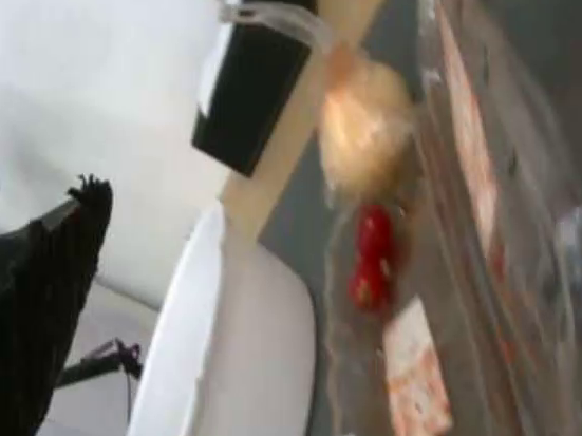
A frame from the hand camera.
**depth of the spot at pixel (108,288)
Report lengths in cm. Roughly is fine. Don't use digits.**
One hundred ten centimetres.

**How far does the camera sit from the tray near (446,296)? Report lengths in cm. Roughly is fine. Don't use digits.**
Twenty-seven centimetres.

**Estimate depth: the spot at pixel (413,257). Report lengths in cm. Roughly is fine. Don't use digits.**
Thirty-one centimetres.

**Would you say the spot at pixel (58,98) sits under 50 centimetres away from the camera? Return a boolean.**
False

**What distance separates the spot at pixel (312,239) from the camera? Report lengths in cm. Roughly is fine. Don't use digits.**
Forty-seven centimetres.

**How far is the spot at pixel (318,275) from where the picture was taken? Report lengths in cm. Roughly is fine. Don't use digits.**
Forty-three centimetres.

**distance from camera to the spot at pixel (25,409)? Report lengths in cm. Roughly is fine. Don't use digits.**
Nine centimetres.

